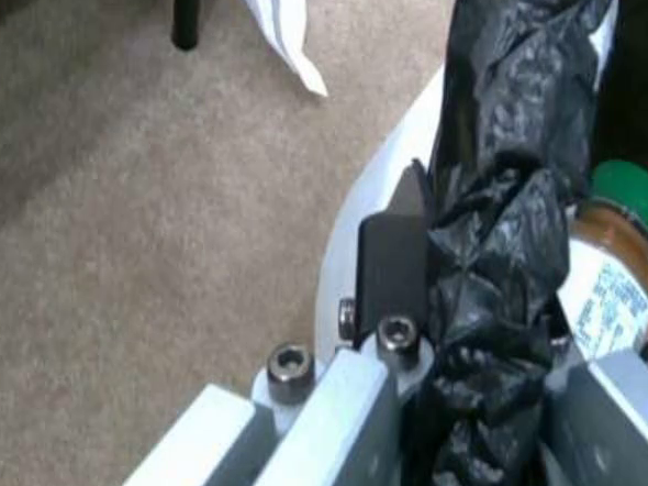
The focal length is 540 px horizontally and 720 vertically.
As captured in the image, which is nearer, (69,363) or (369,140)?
(69,363)

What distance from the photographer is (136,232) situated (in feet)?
1.580

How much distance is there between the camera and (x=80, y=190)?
18.98 inches

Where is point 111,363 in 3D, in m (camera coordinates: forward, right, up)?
(0.439, -0.163, -0.069)

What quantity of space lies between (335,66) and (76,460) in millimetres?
387

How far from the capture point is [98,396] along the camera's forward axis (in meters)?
0.429

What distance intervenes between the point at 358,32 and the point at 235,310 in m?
0.313

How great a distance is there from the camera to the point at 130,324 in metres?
0.453

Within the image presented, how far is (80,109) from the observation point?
50.9 cm

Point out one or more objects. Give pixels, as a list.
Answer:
- crinkled black liner [520,63]
- green-capped bottle [618,261]

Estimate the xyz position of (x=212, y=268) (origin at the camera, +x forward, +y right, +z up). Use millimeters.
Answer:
(488, -96, -16)

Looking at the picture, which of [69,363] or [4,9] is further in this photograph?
[4,9]

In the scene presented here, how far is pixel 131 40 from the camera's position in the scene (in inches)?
21.66

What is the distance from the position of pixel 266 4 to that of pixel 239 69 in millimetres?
58

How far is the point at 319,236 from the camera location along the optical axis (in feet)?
1.731

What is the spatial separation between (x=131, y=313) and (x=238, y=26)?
26.8cm

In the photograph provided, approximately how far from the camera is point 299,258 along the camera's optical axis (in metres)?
0.514

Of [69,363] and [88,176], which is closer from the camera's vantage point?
[69,363]
